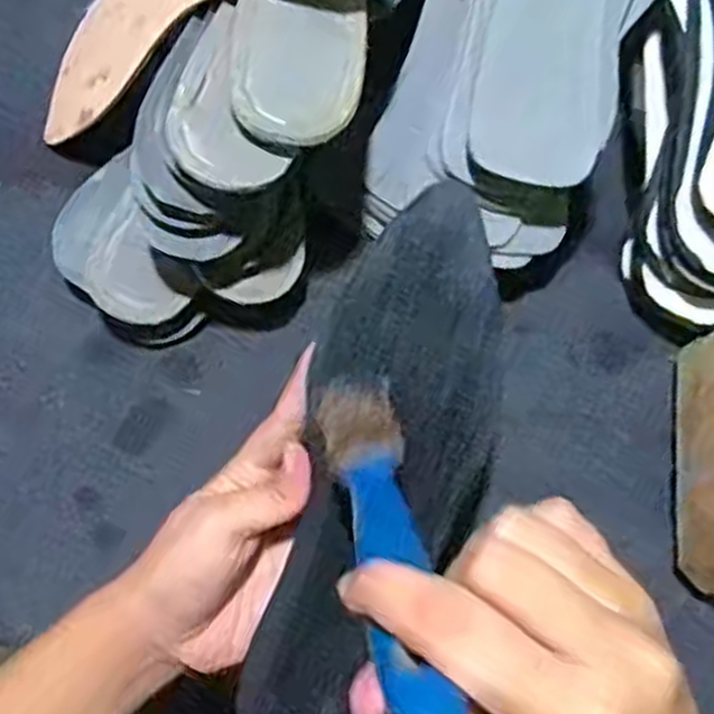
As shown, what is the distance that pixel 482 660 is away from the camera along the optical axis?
216 millimetres

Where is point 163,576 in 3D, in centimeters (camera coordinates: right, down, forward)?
(-8.1, 8.9, 35.0)

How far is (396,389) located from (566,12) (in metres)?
0.197

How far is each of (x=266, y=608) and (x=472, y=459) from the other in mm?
110

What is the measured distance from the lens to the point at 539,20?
403mm

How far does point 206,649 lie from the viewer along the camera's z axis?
36.5 cm

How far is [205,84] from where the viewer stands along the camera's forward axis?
34.7 cm

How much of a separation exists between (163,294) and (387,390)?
0.420ft

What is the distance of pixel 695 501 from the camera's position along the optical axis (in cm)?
41.5

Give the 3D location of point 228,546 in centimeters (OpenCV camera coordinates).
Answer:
(-5.4, 7.6, 35.0)

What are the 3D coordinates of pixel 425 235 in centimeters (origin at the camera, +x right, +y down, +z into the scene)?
(2.5, -4.8, 34.6)

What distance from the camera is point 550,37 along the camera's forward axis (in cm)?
40.3

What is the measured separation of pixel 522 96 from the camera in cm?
40.0

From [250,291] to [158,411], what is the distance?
76 millimetres

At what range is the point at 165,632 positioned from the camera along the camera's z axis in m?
0.355

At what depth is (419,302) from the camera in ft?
1.141
